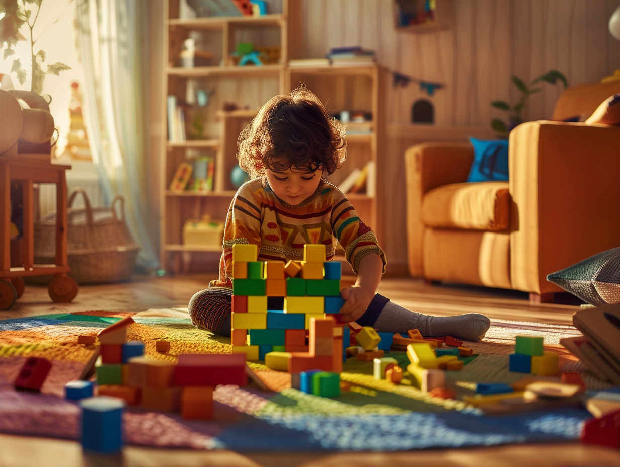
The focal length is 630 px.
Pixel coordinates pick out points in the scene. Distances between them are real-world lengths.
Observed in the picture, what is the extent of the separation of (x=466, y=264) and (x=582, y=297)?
92 cm

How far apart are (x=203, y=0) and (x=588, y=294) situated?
2858mm

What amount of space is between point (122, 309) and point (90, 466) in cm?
137

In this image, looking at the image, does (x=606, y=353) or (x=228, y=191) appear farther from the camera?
(x=228, y=191)

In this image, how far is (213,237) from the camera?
3.42 meters

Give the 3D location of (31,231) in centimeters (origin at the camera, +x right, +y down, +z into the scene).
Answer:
(-90, -1, 203)

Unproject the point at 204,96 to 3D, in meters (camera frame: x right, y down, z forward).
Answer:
(-0.61, -0.79, 3.63)

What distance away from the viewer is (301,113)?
1.38 meters

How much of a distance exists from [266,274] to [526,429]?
1.65 feet

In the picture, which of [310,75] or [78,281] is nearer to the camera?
[78,281]

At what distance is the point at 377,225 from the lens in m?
3.31

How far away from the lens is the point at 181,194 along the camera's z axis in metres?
3.45

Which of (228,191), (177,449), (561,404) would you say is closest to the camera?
(177,449)

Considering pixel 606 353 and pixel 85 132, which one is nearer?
pixel 606 353

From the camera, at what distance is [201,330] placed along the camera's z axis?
1.50m

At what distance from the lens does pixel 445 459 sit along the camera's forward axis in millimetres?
652

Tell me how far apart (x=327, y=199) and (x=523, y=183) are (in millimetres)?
1061

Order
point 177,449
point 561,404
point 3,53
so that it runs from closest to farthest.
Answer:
point 177,449 < point 561,404 < point 3,53

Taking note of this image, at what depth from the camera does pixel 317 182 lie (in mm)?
1368

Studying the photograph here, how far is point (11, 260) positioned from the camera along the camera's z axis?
87.6 inches

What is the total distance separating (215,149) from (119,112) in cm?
56

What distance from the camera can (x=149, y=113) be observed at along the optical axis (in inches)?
145

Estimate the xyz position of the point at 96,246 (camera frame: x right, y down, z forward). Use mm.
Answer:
(-949, 57, 2793)
